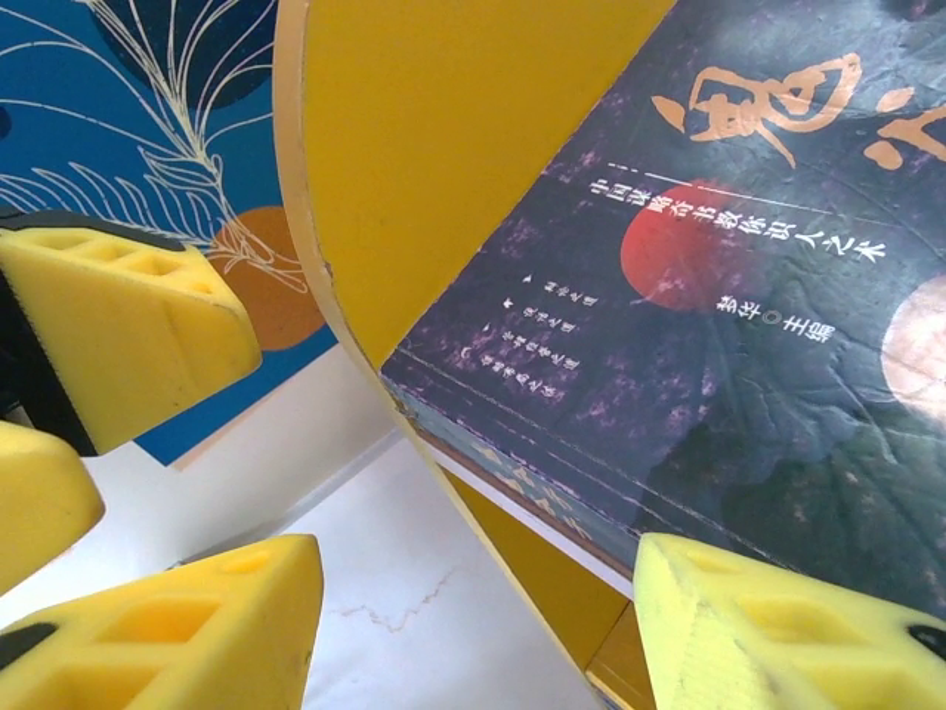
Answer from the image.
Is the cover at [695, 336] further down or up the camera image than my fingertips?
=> Up
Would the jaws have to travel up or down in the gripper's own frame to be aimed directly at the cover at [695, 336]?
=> Up
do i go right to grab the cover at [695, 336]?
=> Yes
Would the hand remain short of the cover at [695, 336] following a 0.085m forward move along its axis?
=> No
